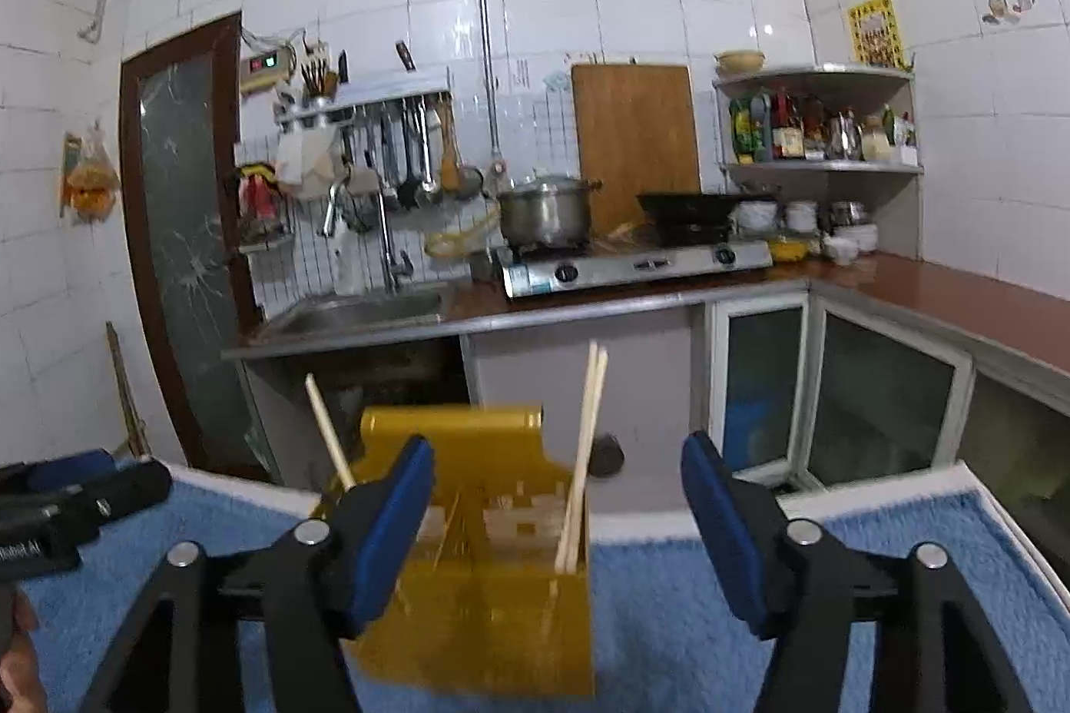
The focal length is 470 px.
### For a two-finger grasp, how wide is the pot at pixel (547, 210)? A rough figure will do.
It's about 0.24 meters across.

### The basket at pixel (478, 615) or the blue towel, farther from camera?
Farther: the blue towel

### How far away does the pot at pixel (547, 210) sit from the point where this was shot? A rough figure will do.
Estimated at 1.18 meters.

